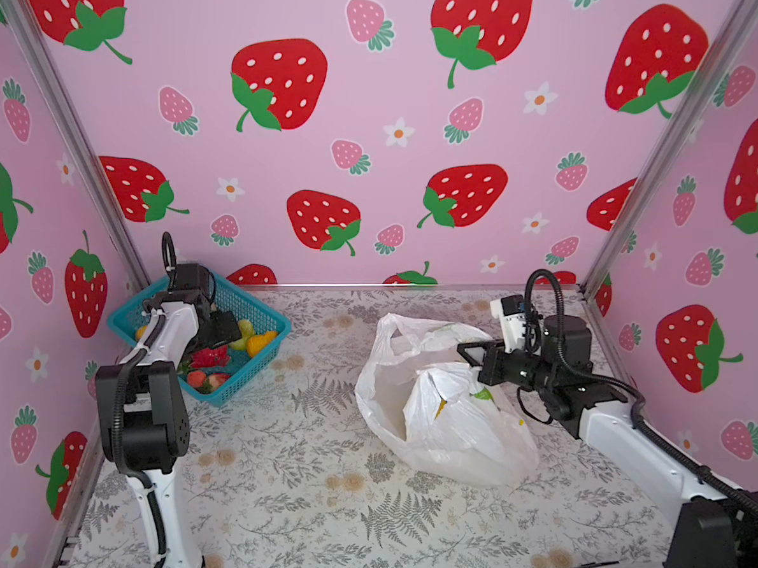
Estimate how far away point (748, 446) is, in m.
0.782
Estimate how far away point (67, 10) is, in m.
0.785
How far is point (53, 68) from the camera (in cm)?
83.5
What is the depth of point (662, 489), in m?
0.492
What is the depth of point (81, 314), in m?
0.978
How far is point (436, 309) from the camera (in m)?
1.204
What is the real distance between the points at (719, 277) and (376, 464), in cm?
72.5
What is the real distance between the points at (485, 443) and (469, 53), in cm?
69.2
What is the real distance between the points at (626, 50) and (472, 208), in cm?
39.6
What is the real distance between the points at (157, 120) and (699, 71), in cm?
102.9
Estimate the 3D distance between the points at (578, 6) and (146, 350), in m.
0.891
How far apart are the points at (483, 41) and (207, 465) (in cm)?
94.9
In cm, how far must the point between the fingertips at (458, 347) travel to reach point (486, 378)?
10.7
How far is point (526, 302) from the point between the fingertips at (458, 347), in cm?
15.8
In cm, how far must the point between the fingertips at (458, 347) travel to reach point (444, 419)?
17.1
